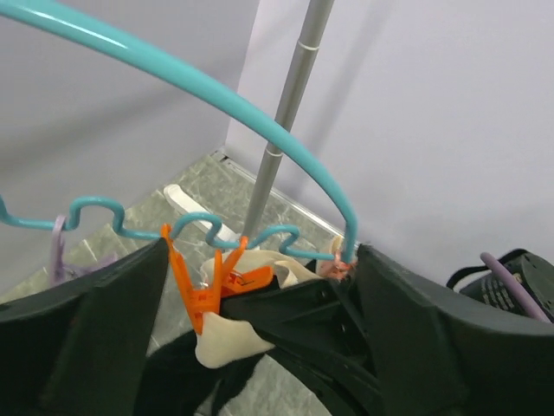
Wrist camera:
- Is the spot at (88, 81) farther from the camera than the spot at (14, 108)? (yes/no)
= Yes.
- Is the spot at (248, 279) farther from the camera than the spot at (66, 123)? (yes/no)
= No.
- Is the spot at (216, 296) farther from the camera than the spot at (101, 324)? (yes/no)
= Yes.
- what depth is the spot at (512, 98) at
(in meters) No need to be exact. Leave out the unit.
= 0.50
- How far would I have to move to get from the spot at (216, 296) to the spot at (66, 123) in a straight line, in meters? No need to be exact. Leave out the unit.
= 0.32
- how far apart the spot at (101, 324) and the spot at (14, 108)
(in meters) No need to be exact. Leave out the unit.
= 0.35
